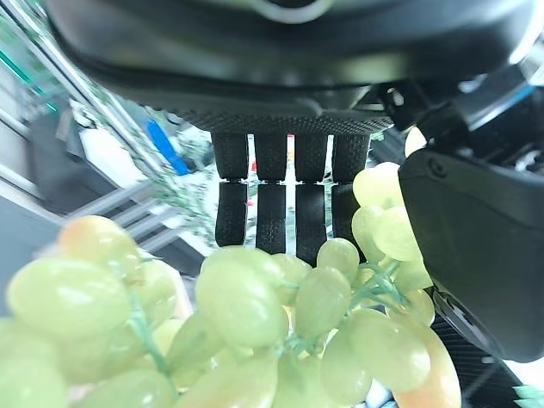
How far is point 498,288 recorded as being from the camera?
5.9 centimetres

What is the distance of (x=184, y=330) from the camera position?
7.7 centimetres

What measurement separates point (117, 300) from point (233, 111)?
0.194ft

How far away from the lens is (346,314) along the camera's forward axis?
77 millimetres

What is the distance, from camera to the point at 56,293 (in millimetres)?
65

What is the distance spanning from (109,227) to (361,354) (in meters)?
0.09

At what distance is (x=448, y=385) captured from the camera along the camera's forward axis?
2.71 inches

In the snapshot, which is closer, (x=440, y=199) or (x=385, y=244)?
(x=440, y=199)

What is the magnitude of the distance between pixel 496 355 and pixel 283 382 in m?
0.06

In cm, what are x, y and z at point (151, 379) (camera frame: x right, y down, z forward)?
(-3.1, 4.5, 6.7)

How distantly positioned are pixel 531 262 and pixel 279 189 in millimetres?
102

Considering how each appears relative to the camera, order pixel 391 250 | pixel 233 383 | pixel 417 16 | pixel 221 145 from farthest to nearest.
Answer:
pixel 221 145
pixel 391 250
pixel 233 383
pixel 417 16

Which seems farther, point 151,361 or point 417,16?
point 151,361

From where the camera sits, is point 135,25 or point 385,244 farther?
point 385,244

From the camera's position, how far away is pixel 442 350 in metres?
0.07

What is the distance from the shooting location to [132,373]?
0.220ft

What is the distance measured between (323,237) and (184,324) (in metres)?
0.07

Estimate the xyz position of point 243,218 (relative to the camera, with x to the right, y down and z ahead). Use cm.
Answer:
(-1.5, 0.7, 13.7)

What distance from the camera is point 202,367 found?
71 millimetres

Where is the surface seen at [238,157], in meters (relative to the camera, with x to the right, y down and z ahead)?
(-0.016, -0.023, 0.129)

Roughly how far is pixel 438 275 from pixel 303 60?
68 mm

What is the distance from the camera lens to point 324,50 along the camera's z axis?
4.7cm

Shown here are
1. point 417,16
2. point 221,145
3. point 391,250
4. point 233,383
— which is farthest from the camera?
point 221,145
